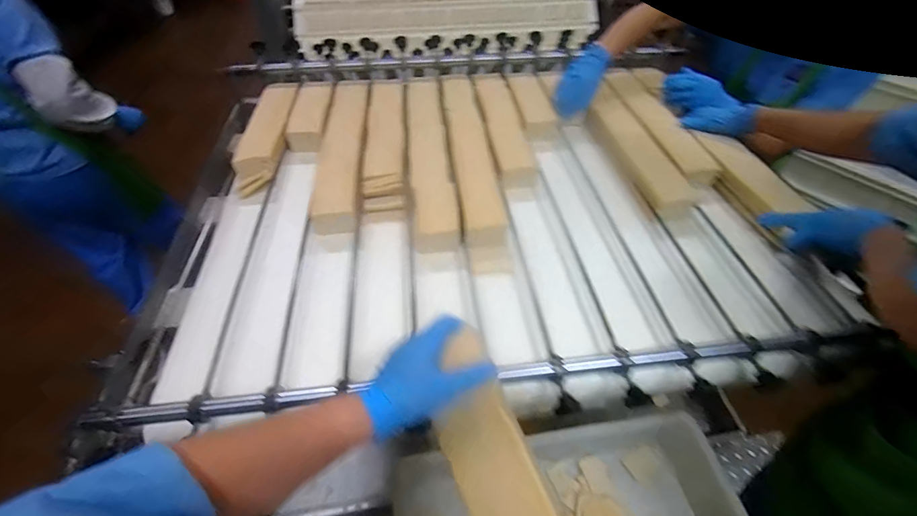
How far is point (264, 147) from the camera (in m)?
0.892
